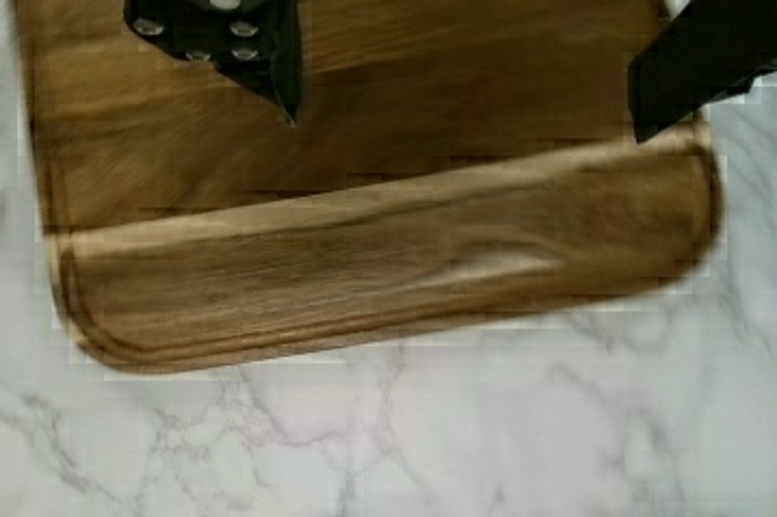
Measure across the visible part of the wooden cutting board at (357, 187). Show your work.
Actual span ≈ 39.7 cm
Edge pixels: (37, 187), (719, 187)
Span in the image = 719 - 37 = 682 px
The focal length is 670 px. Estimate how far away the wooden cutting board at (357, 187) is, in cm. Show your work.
Distance = focal length · actual span / span in the image = 670 · 39.7 / 682 = 39.0 cm
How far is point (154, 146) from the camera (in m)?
0.391
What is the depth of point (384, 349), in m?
0.387
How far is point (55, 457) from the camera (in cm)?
38.2
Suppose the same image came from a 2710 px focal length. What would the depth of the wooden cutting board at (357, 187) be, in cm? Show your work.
Distance = focal length · actual span / span in the image = 2710 · 39.7 / 682 = 157.8 cm
